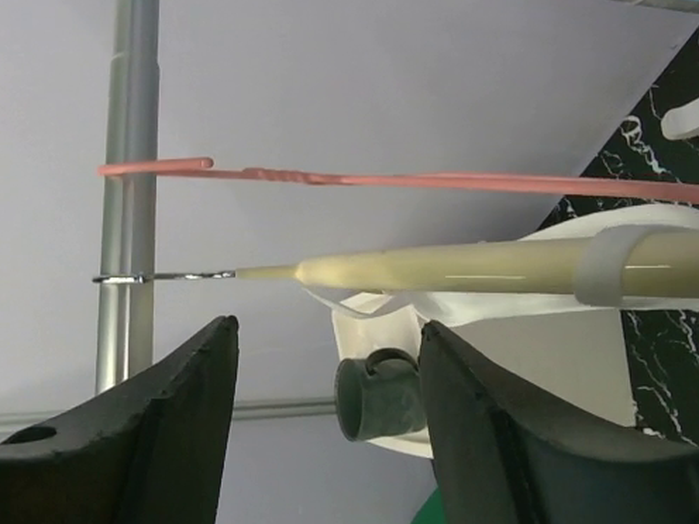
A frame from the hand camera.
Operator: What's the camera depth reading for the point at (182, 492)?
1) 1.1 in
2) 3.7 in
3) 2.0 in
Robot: 2
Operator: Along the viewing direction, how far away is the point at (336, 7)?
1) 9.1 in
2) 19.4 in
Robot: 2
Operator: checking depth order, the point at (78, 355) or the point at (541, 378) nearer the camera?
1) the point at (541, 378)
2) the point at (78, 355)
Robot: 1
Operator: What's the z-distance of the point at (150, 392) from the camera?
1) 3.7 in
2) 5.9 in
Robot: 1
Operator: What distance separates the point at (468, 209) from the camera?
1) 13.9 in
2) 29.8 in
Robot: 2
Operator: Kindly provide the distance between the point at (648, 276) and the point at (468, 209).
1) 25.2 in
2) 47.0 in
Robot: 1
